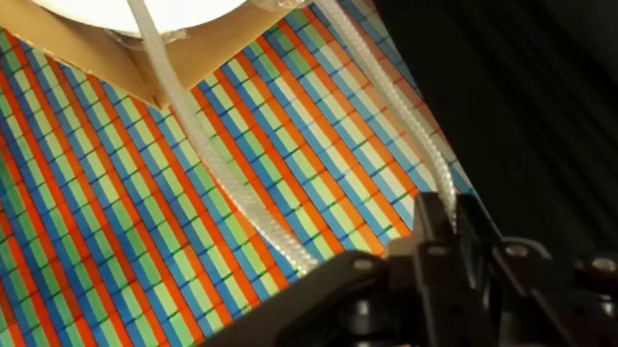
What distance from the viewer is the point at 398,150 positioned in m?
0.67

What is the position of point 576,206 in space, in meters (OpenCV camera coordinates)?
(0.270, 0.034, 0.514)

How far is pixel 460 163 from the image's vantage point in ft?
1.92

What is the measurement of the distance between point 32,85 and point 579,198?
77.2 cm

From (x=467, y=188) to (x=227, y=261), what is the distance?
12.26 inches

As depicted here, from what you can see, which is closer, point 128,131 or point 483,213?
point 483,213

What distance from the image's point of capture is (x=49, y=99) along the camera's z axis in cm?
81.2

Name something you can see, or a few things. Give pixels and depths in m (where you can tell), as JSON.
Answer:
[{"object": "black curtain", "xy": [609, 110], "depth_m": 0.489}, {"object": "white rope", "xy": [351, 34]}, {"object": "multicoloured backdrop", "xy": [71, 182], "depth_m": 0.758}, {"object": "cardboard box", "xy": [207, 50], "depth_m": 0.521}]

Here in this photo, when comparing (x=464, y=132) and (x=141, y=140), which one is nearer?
(x=464, y=132)

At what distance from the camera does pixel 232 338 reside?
98mm

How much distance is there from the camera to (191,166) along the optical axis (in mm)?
725

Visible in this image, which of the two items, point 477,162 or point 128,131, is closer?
point 477,162

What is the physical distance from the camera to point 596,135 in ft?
1.65

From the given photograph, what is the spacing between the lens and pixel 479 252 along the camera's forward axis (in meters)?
0.14

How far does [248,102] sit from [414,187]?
260 mm

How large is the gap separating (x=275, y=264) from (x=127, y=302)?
0.633 feet

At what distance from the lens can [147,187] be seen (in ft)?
2.39

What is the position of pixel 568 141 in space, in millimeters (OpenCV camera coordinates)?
(262, -32, 513)
